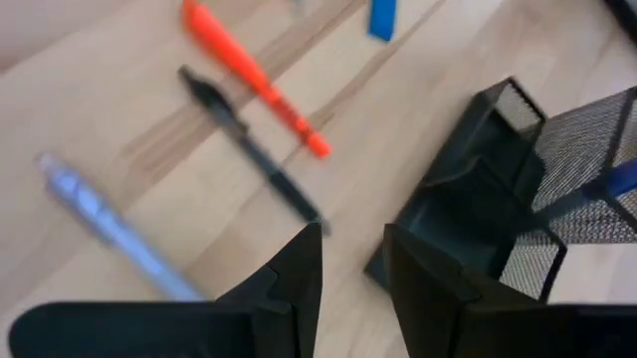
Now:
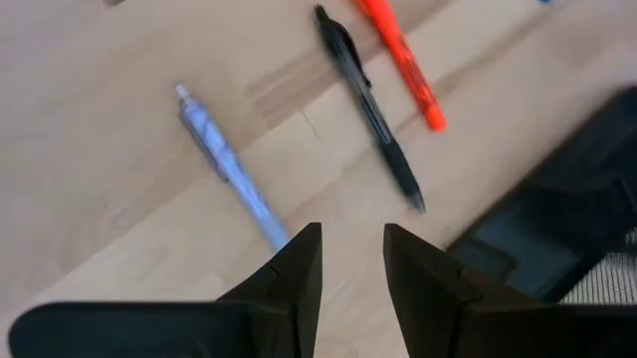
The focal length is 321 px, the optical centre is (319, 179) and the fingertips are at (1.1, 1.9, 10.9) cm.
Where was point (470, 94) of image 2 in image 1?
[346, 120]
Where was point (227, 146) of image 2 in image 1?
[105, 208]
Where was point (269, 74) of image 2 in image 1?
[143, 133]
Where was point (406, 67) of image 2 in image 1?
[280, 106]
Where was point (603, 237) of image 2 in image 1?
[506, 221]
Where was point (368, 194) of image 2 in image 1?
[272, 227]
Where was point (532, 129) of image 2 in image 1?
[412, 139]
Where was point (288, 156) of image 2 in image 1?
[178, 206]
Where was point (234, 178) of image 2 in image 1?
[118, 238]
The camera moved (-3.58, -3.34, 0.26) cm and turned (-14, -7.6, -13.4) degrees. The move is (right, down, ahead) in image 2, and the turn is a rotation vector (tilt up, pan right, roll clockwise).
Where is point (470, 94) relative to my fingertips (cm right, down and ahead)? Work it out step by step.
Match in image 1: (346, 120)
Lens distortion: small
Corrected for the turn = (346, 120) rotated by (14, 7.6, 13.4) degrees = (418, 46)
Disparity in x = 418 - 470 = -52 px
Pixels from centre = 418 - 319 = 99 px
Depth = (focal length × move right - pixels from centre × move ahead) / disparity = (321 × (-3.58) - 99 × 0.26) / (-52) = (-1149.18 - 25.74) / (-52) = -1174.92 / (-52) = 22.6 cm
Right of the camera = (x - centre x) × depth / focal length = (470 - 319) × 22.6 / 321 = 10.6 cm
Down from the camera = (y - centre y) × depth / focal length = (94 - 179) × 22.6 / 321 = -6.0 cm
Offset = (right, down, depth) - fingertips = (10.6, -6.0, 22.6) - (1.1, 1.9, 10.9) = (9.5, -7.9, 11.7) cm
Would the fingertips close on that exact spot? no
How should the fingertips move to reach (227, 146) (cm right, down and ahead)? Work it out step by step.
Match in image 1: (105, 208)
Lens distortion: small
Corrected for the turn = (105, 208) rotated by (14, 7.6, 13.4) degrees = (165, 87)
Disparity in x = 165 - 227 = -62 px
Pixels from centre = 165 - 319 = -154 px
Depth = (focal length × move right - pixels from centre × move ahead) / disparity = (321 × (-3.58) - (-154) × 0.26) / (-62) = (-1149.18 - (-40.04)) / (-62) = -1109.14 / (-62) = 17.9 cm
Right of the camera = (x - centre x) × depth / focal length = (227 - 319) × 17.9 / 321 = -5.1 cm
Down from the camera = (y - centre y) × depth / focal length = (146 - 179) × 17.9 / 321 = -1.8 cm
Offset = (right, down, depth) - fingertips = (-5.1, -1.8, 17.9) - (1.1, 1.9, 10.9) = (-6.2, -3.7, 7.0) cm
Would the fingertips close on that exact spot? no
